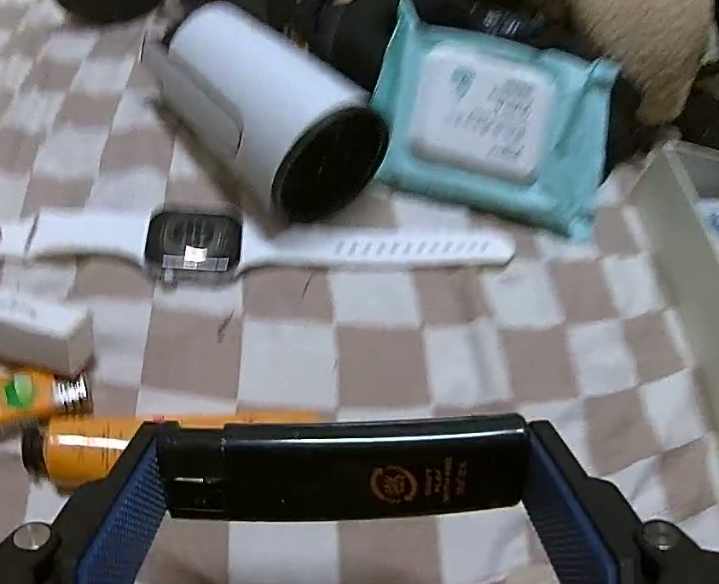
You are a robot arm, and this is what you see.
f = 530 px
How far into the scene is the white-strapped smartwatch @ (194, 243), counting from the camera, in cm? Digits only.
22.4
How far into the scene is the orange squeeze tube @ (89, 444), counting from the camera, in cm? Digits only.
16.1
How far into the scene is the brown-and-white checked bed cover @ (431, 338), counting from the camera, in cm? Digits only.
22.8
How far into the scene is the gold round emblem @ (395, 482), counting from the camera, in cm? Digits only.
10.4
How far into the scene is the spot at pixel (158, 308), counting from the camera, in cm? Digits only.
21.2
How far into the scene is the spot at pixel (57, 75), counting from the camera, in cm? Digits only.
27.9
